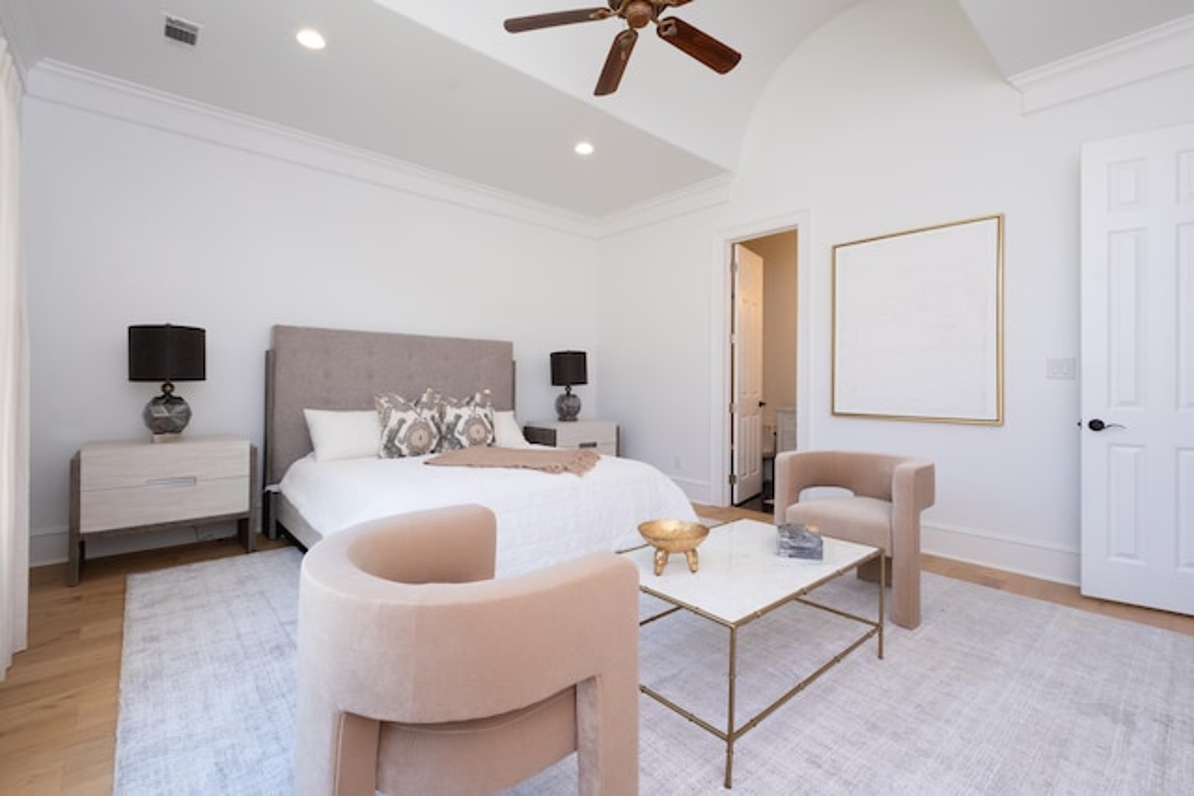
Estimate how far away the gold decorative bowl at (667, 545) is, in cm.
180.1
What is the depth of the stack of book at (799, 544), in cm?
195.1
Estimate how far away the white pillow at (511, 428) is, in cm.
401.2
